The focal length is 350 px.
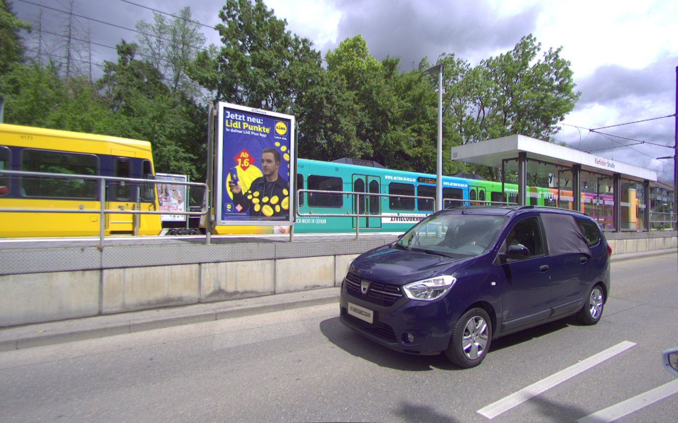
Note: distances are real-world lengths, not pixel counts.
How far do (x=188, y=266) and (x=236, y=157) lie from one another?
179 cm

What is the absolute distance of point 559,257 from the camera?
14.5 feet

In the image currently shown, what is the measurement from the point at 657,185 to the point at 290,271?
3711 inches

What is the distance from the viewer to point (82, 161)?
10.7m

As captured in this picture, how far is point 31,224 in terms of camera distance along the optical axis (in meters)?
8.26

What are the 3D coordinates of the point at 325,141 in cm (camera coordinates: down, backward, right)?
(-352, -1756, -81)

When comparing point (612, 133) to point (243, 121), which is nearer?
point (243, 121)

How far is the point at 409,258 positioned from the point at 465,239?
1.67m

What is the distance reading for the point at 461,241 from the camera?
562cm

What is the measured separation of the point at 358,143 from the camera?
21486mm

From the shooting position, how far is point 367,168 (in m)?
14.1

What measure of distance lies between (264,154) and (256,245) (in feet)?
4.81

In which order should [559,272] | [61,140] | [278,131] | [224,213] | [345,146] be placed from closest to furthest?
[559,272] < [224,213] < [278,131] < [61,140] < [345,146]

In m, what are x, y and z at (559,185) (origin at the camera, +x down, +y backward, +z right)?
(-5.02, -64.12, 40.12)

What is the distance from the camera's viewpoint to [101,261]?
177 inches

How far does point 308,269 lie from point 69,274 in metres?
3.35

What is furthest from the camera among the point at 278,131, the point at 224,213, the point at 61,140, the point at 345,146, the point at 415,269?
the point at 345,146

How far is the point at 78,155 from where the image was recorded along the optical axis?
10549 millimetres

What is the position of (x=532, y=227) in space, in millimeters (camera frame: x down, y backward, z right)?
(159, -4292, 2358)

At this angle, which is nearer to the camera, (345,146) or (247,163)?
(247,163)

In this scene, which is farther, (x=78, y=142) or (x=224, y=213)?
(x=78, y=142)

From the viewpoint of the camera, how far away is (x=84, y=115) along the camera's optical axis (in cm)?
1448

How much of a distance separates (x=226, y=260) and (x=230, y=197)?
96 centimetres
